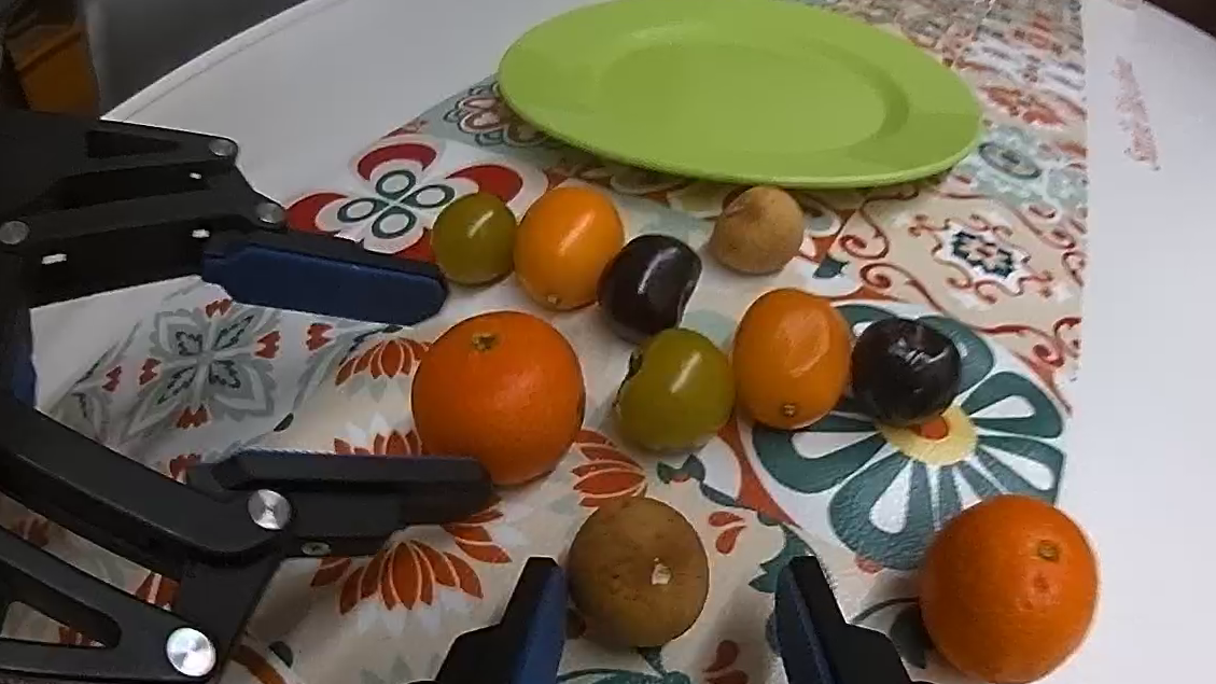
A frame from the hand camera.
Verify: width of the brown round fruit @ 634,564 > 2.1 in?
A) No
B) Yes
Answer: A) No
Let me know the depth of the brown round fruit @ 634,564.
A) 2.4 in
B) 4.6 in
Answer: B) 4.6 in
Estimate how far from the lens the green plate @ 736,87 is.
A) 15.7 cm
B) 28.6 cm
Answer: B) 28.6 cm
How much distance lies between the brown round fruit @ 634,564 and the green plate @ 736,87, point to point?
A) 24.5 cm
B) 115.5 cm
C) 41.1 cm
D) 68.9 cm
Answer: A) 24.5 cm
